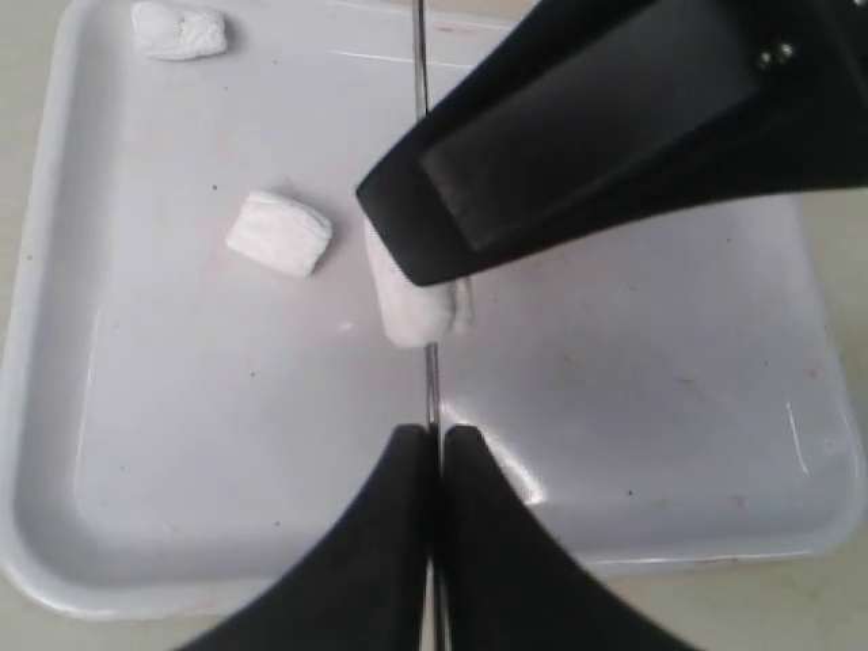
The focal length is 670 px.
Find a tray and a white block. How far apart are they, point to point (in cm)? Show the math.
Tray: pixel (200, 400), depth ~ 18.0 cm
White block: pixel (281, 233), depth ~ 20.0 cm
Difference across the image ~ 5.0 cm
Depth difference = 20.0 - 18.0 = 2.0 cm
Distance = sqrt(difference across the image**2 + depth difference**2) = sqrt(5.0**2 + 2.0**2) = 5.4 cm
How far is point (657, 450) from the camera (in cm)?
21.4
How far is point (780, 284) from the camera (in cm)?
24.9
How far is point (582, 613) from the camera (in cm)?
6.5
